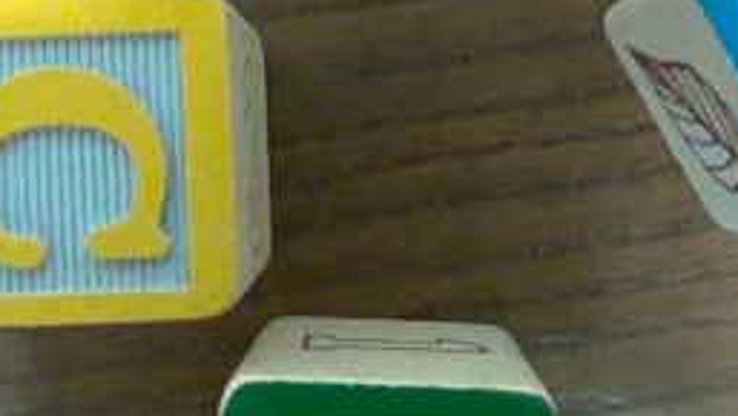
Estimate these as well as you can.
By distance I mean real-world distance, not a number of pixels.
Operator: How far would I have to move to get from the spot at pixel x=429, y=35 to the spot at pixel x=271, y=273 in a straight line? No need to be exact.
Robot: 3 cm
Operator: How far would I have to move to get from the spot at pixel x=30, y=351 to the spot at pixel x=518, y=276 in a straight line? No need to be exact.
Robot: 6 cm
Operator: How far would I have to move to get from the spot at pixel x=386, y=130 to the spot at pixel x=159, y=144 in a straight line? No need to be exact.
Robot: 4 cm
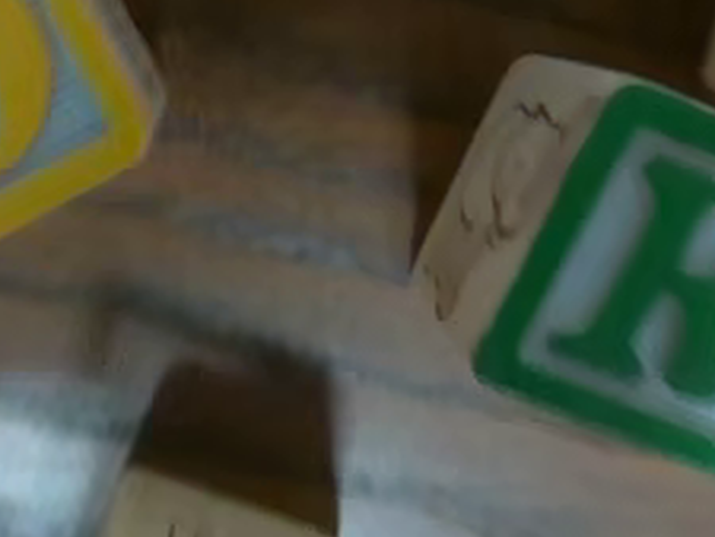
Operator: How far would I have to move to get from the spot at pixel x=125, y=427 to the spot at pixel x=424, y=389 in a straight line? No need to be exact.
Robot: 4 cm
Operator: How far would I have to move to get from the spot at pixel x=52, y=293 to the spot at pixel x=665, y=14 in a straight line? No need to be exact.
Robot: 8 cm
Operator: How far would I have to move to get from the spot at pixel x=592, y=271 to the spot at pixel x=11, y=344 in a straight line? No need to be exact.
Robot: 7 cm
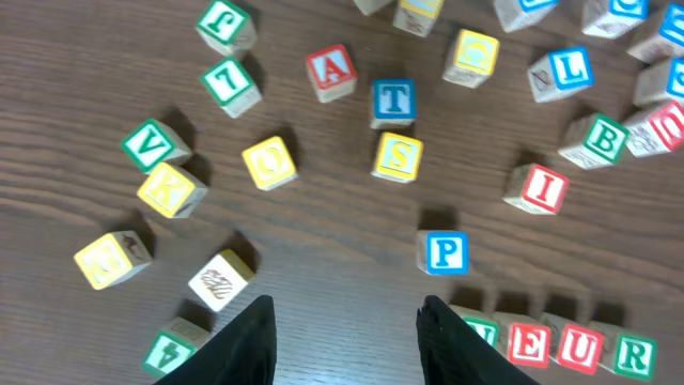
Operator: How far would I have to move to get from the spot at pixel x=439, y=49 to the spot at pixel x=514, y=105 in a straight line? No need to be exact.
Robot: 8 cm
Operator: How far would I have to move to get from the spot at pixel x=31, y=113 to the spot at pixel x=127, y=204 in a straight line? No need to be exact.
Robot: 11 cm
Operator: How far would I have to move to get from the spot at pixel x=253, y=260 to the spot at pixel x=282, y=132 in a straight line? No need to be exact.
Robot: 11 cm
